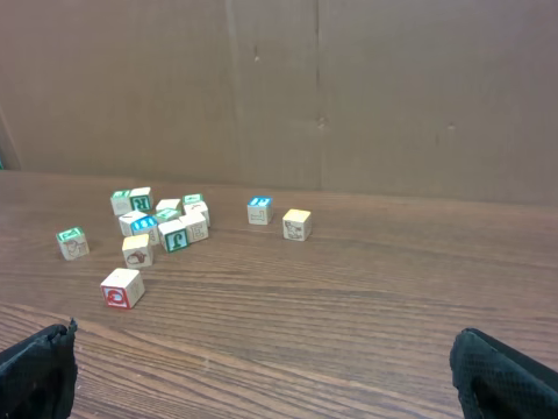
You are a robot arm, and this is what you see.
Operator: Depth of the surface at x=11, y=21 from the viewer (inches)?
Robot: I'd say 29.1 in.
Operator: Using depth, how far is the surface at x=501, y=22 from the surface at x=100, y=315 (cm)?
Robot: About 58.6 cm, straight-line.
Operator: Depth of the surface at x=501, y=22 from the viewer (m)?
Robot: It's about 0.473 m away.
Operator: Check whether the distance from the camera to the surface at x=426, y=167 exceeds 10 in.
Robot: yes
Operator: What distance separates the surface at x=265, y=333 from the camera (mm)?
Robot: Estimated at 355 mm.
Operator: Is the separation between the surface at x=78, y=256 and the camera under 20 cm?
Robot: no
